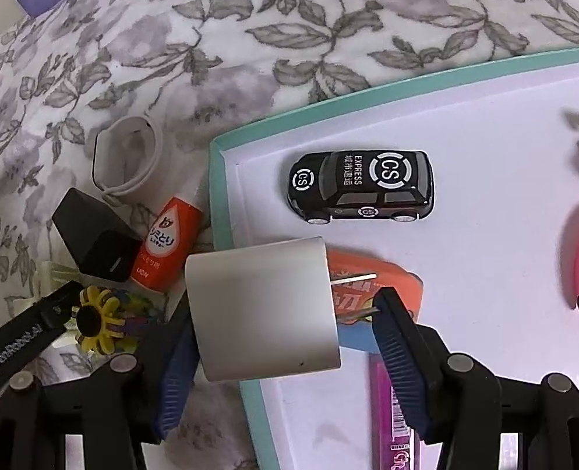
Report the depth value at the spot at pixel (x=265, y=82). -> It's roughly 8.2 inches from the lens.
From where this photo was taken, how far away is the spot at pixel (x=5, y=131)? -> 11.0 inches or so.
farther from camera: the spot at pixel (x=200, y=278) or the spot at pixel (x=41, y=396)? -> I'd go with the spot at pixel (x=200, y=278).
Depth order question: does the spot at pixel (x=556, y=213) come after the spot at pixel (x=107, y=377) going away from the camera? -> yes
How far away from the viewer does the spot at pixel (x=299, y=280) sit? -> I'd say 3.9 inches.
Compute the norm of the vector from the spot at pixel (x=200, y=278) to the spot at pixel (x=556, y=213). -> About 7.1 inches apart.
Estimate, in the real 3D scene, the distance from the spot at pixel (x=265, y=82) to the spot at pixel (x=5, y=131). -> My estimate is 11.7 inches.
